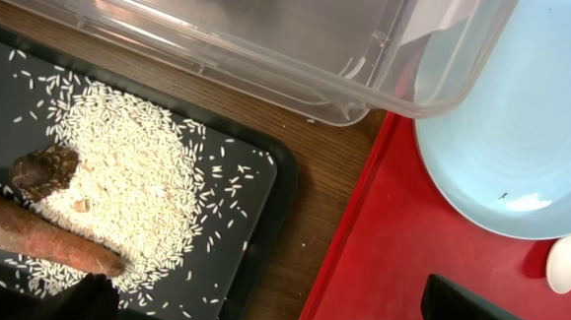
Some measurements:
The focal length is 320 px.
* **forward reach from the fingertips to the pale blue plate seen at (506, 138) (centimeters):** 14.5
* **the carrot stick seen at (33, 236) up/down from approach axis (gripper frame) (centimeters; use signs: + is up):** -5.3
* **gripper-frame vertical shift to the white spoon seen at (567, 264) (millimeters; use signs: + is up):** -86
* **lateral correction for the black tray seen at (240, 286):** left
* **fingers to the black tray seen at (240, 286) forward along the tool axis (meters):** 0.105
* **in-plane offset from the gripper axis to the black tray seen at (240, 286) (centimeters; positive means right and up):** (-2.1, -10.2)
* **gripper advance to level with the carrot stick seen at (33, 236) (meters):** 0.097
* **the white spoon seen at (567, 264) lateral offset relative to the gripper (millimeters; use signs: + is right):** 218
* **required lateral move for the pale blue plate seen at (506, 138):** right
